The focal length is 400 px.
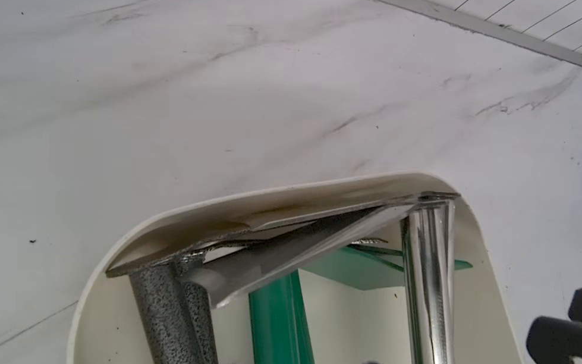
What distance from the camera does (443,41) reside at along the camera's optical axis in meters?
0.440

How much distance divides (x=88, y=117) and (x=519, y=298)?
1.342 ft

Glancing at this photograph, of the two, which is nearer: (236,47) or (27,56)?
(27,56)

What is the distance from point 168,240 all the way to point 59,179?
0.092 m

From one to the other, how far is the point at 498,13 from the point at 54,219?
0.540 m

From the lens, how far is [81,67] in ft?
0.820

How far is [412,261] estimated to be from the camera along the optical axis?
0.238 m

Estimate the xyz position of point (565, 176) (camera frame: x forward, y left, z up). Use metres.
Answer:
(0.495, -0.331, 0.008)

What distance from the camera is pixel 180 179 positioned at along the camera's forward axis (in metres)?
0.266

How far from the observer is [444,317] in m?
0.237

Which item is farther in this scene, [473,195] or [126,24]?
[473,195]

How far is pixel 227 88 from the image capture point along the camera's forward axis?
0.298 m

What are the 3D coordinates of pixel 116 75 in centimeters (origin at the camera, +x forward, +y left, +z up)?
(26.0, 11.7, 6.7)

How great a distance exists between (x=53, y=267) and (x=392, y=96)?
30.4cm

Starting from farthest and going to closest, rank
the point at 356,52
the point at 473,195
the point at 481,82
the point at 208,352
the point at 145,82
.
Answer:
the point at 481,82 → the point at 473,195 → the point at 356,52 → the point at 145,82 → the point at 208,352

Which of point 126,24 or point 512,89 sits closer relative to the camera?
point 126,24

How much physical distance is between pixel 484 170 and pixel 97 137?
0.367 meters

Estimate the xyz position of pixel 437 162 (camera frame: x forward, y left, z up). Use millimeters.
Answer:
(392, -142, 19)

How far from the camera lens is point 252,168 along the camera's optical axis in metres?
0.294

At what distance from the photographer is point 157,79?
273 millimetres

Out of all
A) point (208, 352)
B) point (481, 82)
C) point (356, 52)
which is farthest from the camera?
point (481, 82)

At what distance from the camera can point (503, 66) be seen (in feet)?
1.591

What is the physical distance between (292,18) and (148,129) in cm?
16.3
